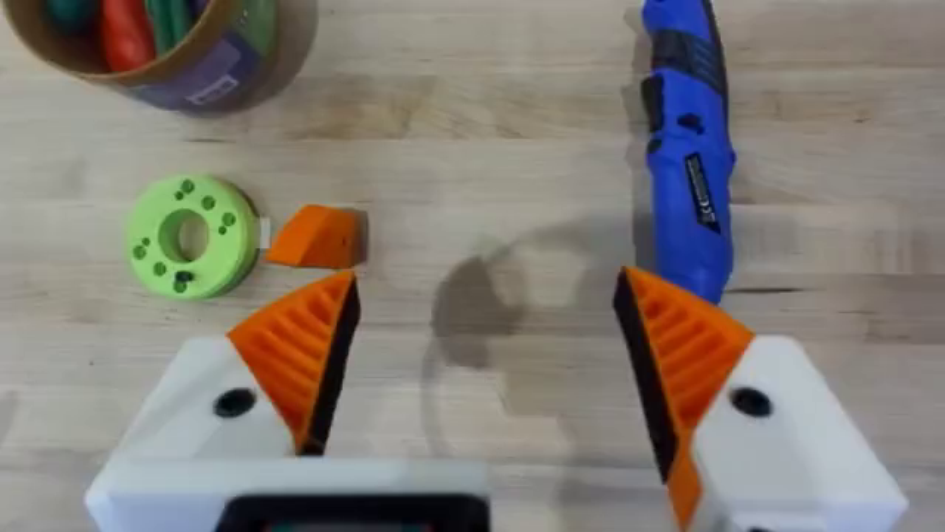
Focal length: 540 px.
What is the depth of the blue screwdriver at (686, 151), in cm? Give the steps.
True span ~ 5.1 cm
Endpoints: (648, 154), (731, 148)
Span in pixels = sqrt((731 - 648)**2 + (154 - 148)**2) = 83 px
Depth = focal length * true span / span in pixels = 540 * 5.1 / 83 = 33.2 cm
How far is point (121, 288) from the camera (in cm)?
39.9
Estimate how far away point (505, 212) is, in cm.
38.0
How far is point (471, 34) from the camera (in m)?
0.39
